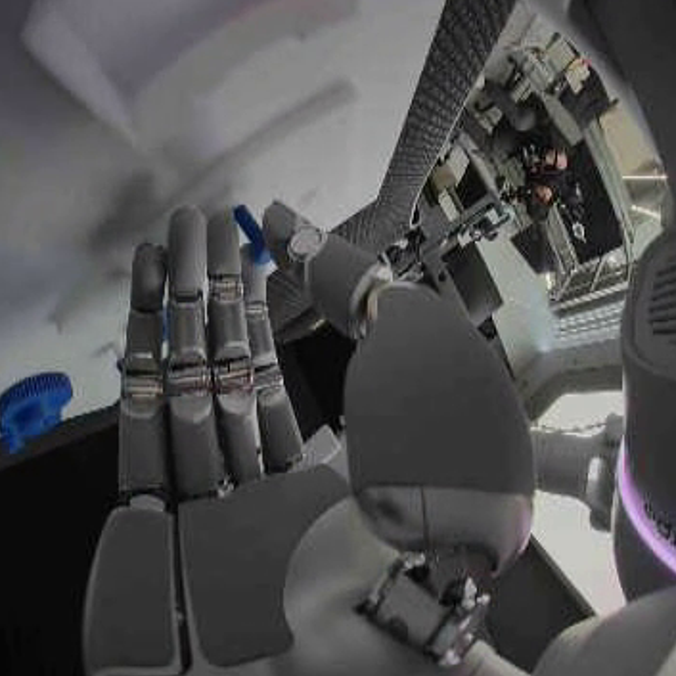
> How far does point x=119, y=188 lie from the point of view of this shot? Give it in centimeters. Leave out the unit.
6
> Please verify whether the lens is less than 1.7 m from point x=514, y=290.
no
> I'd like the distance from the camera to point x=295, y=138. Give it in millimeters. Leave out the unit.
104
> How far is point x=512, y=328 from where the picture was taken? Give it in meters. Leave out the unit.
3.30
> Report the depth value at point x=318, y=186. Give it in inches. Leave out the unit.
6
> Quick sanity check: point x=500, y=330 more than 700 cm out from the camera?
no
